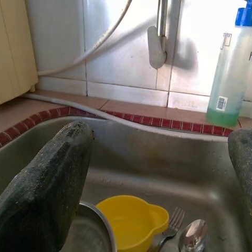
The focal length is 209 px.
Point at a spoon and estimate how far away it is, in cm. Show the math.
Position in the image: (194, 236)
Endpoints: (180, 235), (206, 235)
Size in pixels = 206 − 180 = 26 px
Real size ≈ 4.6 cm
Depth = focal length × real size ÷ size in pixels = 209 × 4.6 ÷ 26 = 37.0 cm
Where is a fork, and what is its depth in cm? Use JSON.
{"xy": [176, 219], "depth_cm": 38.5}
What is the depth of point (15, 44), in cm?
39.1
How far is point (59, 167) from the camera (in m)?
0.065
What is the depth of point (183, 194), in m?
0.429
